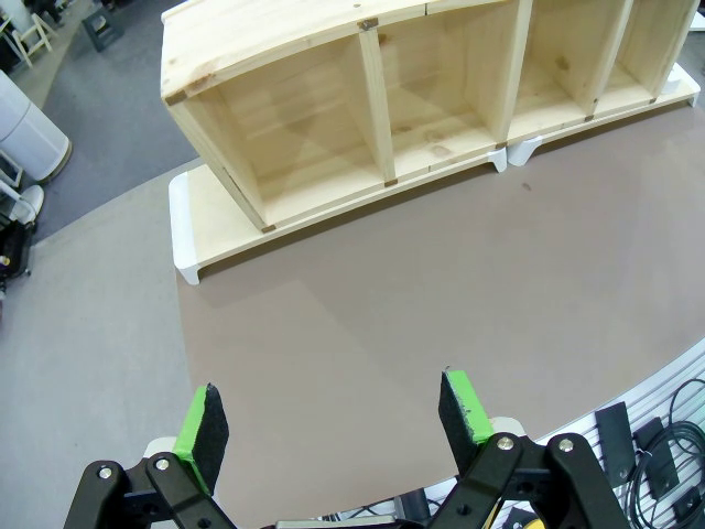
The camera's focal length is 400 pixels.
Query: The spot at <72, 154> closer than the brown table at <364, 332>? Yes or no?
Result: no
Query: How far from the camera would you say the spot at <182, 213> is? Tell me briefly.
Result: 24.8 inches.
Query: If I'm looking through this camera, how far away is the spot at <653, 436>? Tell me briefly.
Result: Roughly 20.3 inches from the viewpoint.
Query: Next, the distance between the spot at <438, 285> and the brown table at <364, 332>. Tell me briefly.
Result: Close to 5.0 inches.
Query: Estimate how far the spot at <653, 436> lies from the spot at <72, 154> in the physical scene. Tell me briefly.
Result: 119.5 inches or so.
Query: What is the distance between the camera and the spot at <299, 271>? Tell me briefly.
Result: Approximately 24.0 inches.
